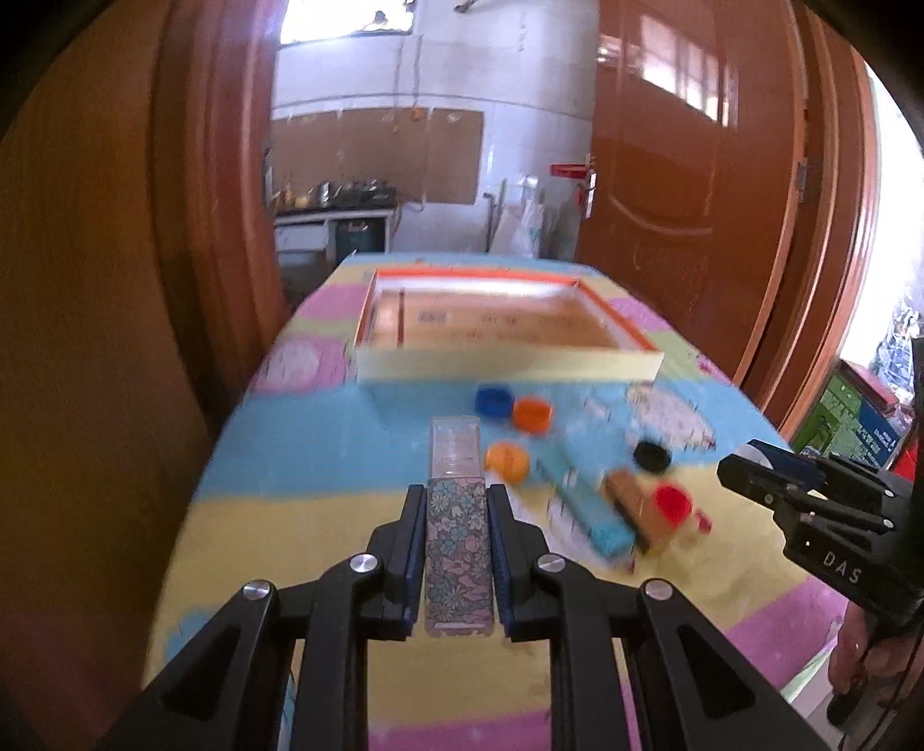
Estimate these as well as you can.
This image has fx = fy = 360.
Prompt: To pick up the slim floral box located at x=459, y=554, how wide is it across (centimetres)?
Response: 1.8 centimetres

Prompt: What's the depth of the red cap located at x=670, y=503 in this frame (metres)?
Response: 0.194 metres

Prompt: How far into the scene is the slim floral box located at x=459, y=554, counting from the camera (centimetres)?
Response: 9.6 centimetres

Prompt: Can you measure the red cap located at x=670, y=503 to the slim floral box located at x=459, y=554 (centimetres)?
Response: 17.0 centimetres

